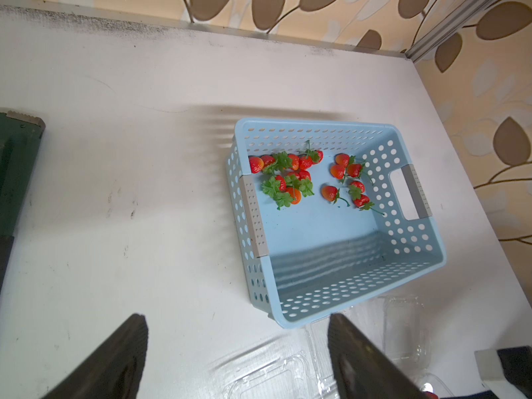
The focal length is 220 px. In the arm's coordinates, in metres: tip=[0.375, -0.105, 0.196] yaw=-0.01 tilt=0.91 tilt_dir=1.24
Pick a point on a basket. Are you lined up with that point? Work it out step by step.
Basket: pixel (324, 255)
Going straight down, the gripper lands at: (177, 303)
Error right in the image ≈ 0.211 m
Error up in the image ≈ 0.058 m
Image right, in the arm's axes = (cos(yaw), sin(yaw)) = (cos(-0.01), sin(-0.01)) = (1.000, -0.010)
Image up, in the arm's axes = (-sin(yaw), cos(yaw)) = (0.010, 1.000)
Move = error right * image right + error up * image up = 0.211 * (1.000, -0.010) + 0.058 * (0.010, 1.000) = (0.212, 0.056) m
Target = tip + move = (0.375, -0.105) + (0.212, 0.056) = (0.587, -0.049) m
Length of the move = sqrt(0.212^2 + 0.056^2) = 0.219 m
Lined up (within 0.02 m)? 0.219 >= 0.02, so no
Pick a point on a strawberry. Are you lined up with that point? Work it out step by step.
Strawberry: pixel (257, 165)
Going straight down, the gripper lands at: (177, 303)
Error right in the image ≈ 0.095 m
Error up in the image ≈ 0.172 m
Image right, in the arm's axes = (cos(yaw), sin(yaw)) = (cos(-0.01), sin(-0.01)) = (1.000, -0.010)
Image up, in the arm's axes = (-sin(yaw), cos(yaw)) = (0.010, 1.000)
Move = error right * image right + error up * image up = 0.095 * (1.000, -0.010) + 0.172 * (0.010, 1.000) = (0.097, 0.171) m
Target = tip + move = (0.375, -0.105) + (0.097, 0.171) = (0.472, 0.066) m
Length of the move = sqrt(0.097^2 + 0.171^2) = 0.197 m
Lined up (within 0.02 m)? 0.197 >= 0.02, so no
